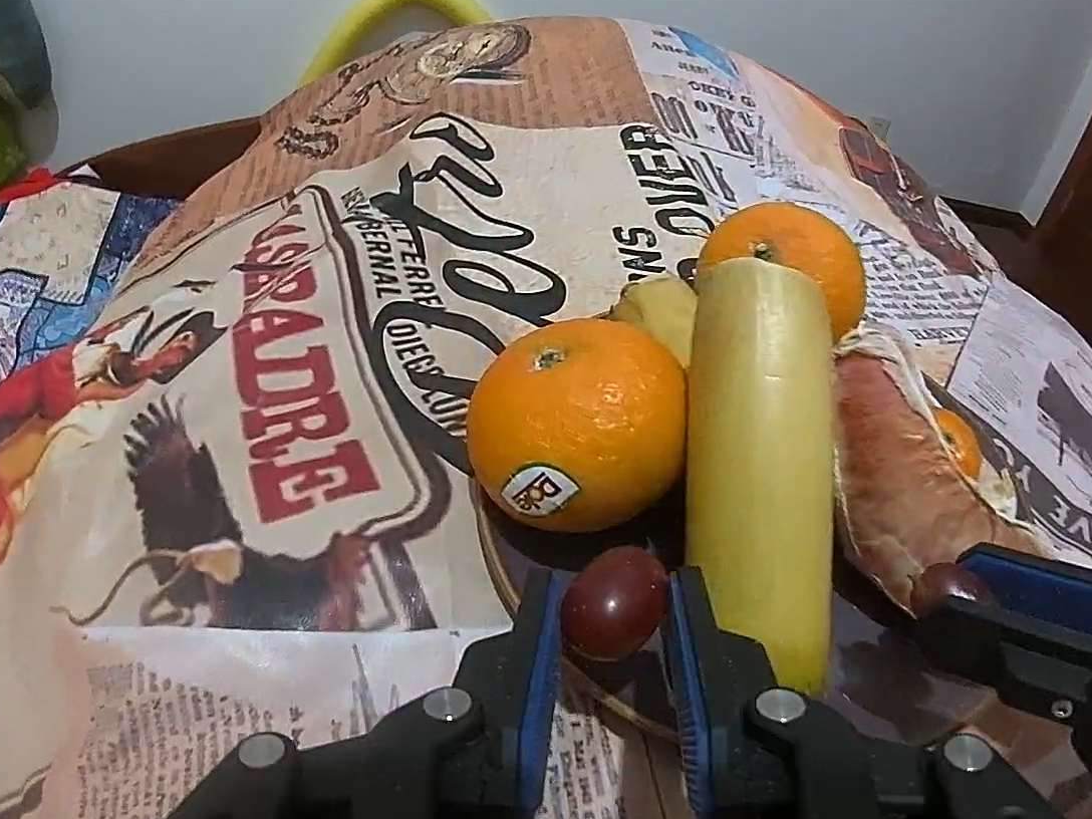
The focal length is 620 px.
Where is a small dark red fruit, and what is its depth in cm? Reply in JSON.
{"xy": [615, 601], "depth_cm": 11.6}
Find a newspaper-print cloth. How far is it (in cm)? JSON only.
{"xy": [242, 457], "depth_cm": 16.7}
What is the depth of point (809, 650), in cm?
12.7
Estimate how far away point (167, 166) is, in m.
0.568
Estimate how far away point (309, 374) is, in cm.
20.2
